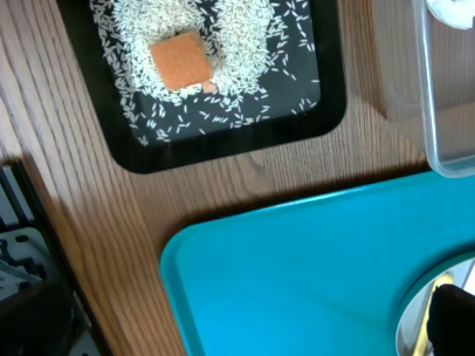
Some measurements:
(1) How far should I advance the hand so its fingertips are level with the teal serving tray seen at column 291, row 274?
Solution: 23.2 centimetres.
(2) How much more forward travel do the fingers need to be level with the orange cube?
Solution: 21.6 centimetres.
(3) sideways + vertical offset from gripper axis to the orange cube
Solution: Left by 5.1 centimetres and up by 1.9 centimetres.
(4) If the gripper moves 50 centimetres in the direction it points, is it still short of the black tray seen at column 157, row 157, or not?
Solution: No.
(5) How far left or right should I steer the arm to line up with the black tray seen at column 157, row 157?
Solution: Left by 7.9 centimetres.
(6) What lateral correction lines the TCP up with the teal serving tray seen at column 291, row 274?
Solution: Right by 4.3 centimetres.
